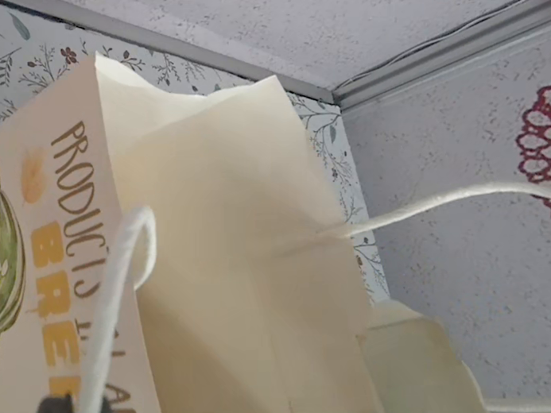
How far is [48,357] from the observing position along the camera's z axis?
0.581 ft

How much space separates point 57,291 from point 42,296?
1.1cm

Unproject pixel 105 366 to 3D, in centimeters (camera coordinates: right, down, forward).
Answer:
(-2.9, 2.6, 9.2)

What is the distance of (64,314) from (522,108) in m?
0.78

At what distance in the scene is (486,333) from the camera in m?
0.85

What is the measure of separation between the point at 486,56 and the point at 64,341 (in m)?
0.80

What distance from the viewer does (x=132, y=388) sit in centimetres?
15.4

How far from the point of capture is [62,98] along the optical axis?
174 millimetres

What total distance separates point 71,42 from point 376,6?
0.41 m

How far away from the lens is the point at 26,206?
0.619ft

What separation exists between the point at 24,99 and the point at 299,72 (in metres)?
0.51

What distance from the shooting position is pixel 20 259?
191 mm

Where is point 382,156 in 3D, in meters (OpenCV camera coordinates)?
(0.150, -0.078, 0.937)

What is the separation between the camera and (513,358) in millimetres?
837

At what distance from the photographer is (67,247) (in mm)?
172

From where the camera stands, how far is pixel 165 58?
609 mm

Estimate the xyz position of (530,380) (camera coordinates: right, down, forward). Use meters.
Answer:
(0.277, 0.185, 0.829)
